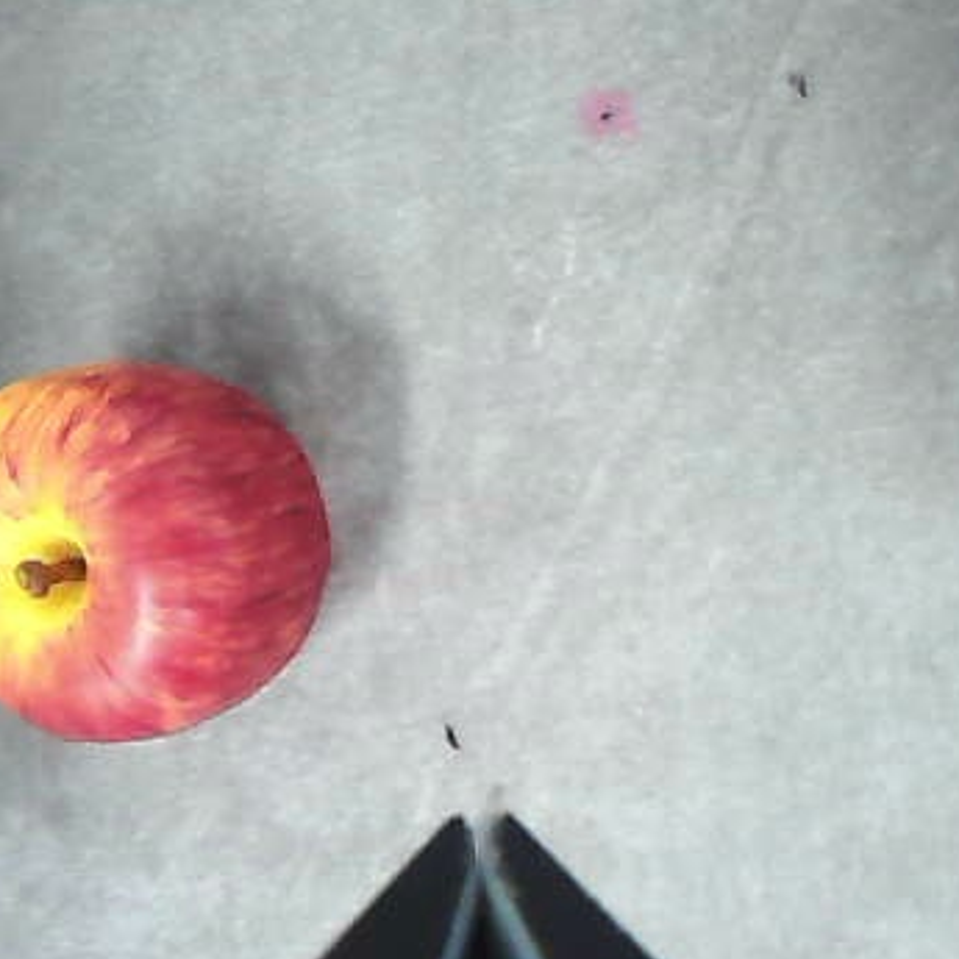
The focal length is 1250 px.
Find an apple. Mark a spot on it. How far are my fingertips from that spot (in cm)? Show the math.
Where the fingertips would meet: pixel (485, 846), depth: about 13.4 cm
Apple: pixel (129, 548), depth: about 22.3 cm
Forward = object depth - fingertip depth = 22.3 - 13.4 = 8.9 cm
Right of the fingertips: about -6.3 cm
Down from the fingertips: about -3.6 cm
Straight-line distance = sqrt(forward^2 + right^2 + down^2) = sqrt(8.9^2 + (-6.3)^2 + (-3.6)^2) = 11.5 cm
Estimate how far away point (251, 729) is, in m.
0.293
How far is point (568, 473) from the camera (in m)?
0.265
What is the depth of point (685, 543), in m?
0.260
